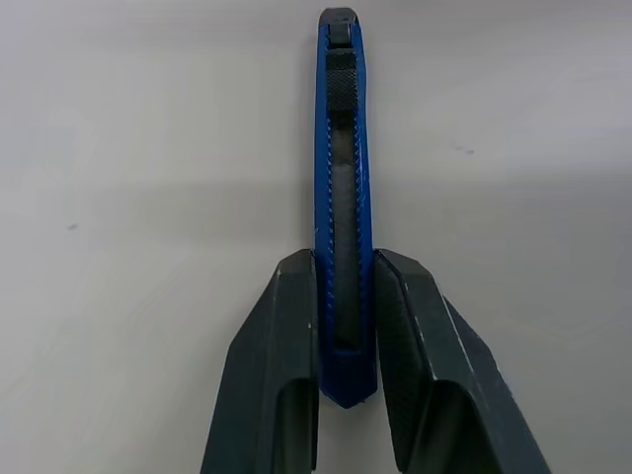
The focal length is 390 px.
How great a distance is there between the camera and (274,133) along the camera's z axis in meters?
0.114

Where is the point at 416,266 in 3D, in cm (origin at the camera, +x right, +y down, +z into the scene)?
(2.1, 0.6, 8.2)

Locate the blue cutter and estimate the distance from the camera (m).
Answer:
(344,198), 0.097 m

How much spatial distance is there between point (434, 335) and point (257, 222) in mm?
58

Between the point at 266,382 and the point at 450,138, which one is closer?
the point at 266,382

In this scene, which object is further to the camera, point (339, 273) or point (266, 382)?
point (339, 273)

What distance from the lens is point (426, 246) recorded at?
99 millimetres

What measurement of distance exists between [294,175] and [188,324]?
0.049 m

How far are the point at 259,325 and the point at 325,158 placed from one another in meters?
0.049

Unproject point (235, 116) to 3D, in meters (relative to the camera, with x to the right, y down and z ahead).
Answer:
(-0.024, -0.037, 0.116)

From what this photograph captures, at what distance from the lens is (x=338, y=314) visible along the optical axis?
88 mm

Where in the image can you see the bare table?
[148, 198]

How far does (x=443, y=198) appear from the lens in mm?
103

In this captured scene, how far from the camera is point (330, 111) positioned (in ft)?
0.346

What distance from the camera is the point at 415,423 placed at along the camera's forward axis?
0.063 meters

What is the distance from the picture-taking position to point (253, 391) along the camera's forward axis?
5.9 cm

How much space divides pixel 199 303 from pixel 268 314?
3.8cm

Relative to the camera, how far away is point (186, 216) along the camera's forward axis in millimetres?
108
